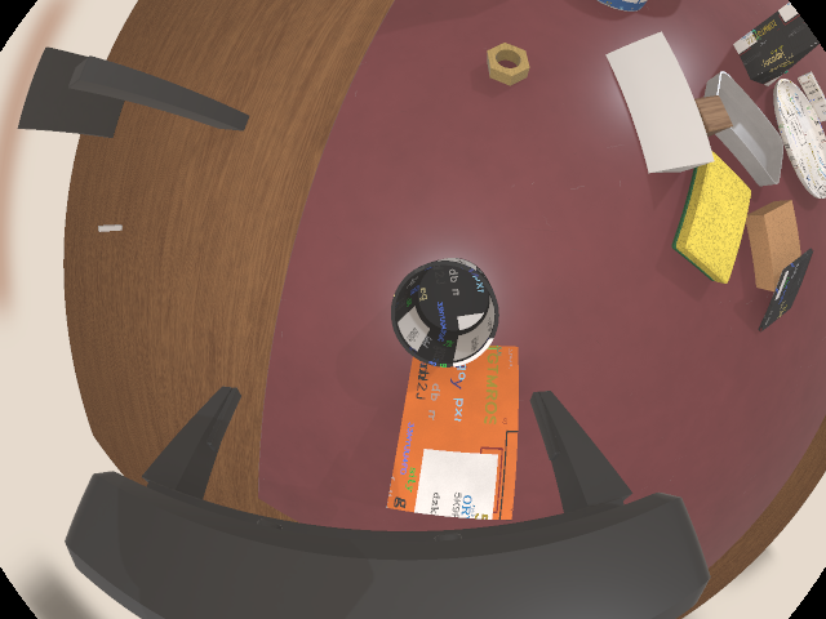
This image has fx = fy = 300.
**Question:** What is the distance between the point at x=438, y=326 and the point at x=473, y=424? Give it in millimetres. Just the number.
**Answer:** 84

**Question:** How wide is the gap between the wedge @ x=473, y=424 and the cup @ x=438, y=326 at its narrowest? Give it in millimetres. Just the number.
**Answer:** 10

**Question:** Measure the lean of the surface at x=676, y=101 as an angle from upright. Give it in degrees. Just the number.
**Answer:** 40

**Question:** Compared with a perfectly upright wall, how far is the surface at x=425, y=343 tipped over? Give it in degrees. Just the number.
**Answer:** 0

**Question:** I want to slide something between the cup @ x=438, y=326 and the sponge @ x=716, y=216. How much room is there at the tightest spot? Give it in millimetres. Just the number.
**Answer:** 172

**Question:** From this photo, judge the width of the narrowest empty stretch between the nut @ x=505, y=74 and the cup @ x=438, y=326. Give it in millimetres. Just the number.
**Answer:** 156

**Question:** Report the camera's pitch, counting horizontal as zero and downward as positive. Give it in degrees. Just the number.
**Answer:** 73

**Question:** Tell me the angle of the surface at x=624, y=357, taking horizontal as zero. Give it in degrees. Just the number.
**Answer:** 0

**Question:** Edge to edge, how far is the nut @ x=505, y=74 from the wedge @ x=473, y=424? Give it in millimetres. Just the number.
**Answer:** 221

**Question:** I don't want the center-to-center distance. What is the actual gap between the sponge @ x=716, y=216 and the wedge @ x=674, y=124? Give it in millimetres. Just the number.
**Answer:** 12

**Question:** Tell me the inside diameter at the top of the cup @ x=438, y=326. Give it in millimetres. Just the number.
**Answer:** 58

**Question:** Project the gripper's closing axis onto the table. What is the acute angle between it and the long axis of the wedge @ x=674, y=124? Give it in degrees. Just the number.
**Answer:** 77

